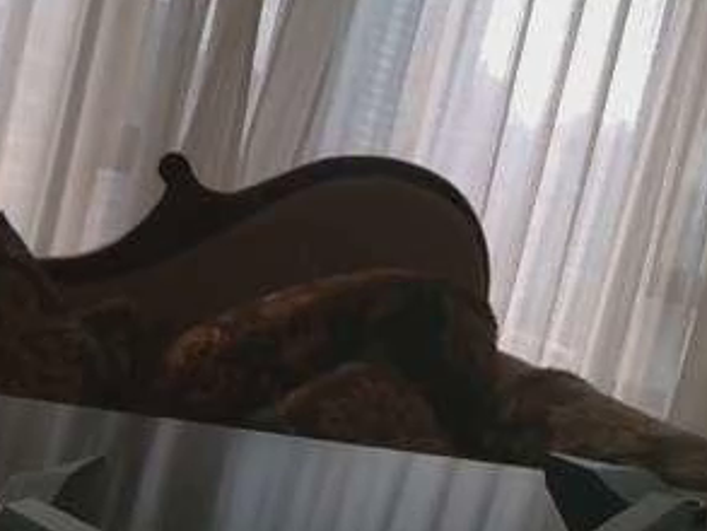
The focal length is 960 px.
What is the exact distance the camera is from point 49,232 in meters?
2.340

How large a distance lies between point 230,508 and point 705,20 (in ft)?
10.168

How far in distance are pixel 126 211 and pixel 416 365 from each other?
98.9 cm

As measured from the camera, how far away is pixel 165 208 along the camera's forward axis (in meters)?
1.859

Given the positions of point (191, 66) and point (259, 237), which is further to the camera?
point (191, 66)

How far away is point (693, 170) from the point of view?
3.279 meters

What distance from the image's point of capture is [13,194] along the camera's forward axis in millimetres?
2279

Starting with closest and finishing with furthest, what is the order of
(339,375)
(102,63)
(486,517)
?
(486,517) → (339,375) → (102,63)

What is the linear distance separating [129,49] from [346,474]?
195.1cm

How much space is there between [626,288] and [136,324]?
2.021 meters

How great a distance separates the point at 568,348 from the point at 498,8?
3.664ft

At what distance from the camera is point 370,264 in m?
1.989

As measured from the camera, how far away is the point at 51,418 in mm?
559

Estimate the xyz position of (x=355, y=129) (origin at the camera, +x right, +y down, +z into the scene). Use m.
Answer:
(0.003, -0.386, 2.694)

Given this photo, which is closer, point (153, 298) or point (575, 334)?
point (153, 298)

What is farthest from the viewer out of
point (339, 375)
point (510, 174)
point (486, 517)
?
point (510, 174)

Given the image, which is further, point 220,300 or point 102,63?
point 102,63

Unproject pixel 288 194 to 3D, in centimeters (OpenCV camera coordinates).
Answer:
(-13.7, -14.8, 196.4)

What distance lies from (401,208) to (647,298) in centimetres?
155.2

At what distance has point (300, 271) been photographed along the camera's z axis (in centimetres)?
193.1

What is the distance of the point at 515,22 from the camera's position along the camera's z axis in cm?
286.2

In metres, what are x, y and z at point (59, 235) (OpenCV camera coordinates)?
(-0.744, -0.077, 2.352)

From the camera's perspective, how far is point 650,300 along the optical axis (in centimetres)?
329.9
